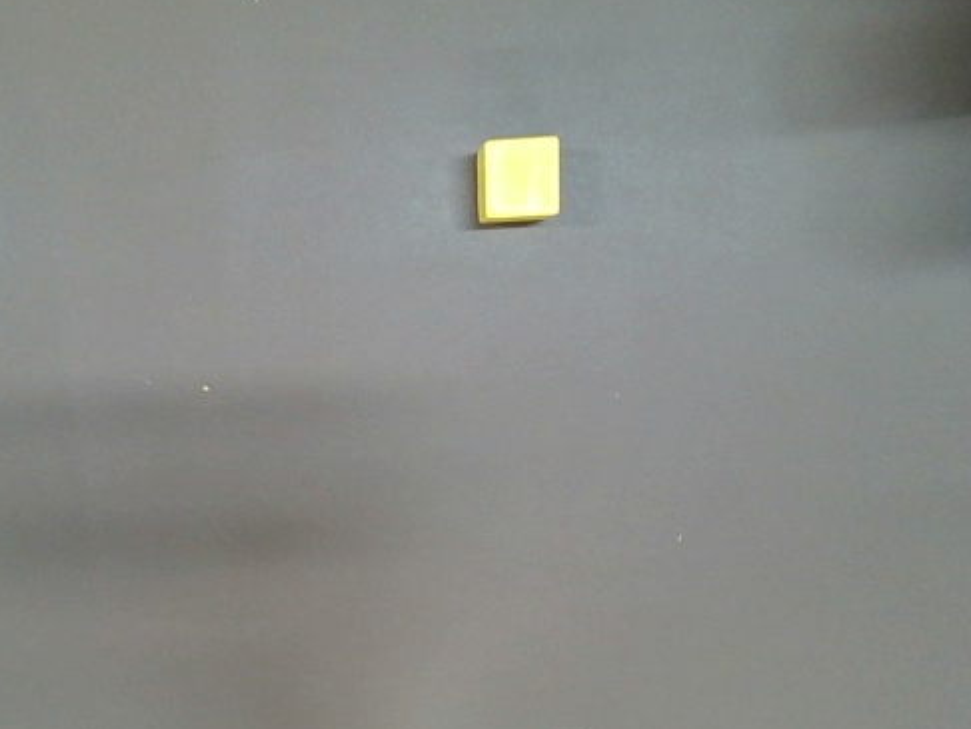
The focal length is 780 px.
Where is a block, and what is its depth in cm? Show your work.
Location: (516, 180)
Edges: (516, 138), (520, 223)
Span in pixels = √((520 - 516)² + (223 - 138)²) = 85 px
True span ≈ 5.4 cm
Distance from the camera = focal length · true span / span in pixels = 780 · 5.4 / 85 = 49.6 cm
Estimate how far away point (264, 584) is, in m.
0.633
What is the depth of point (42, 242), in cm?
57.0
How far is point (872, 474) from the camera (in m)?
0.591
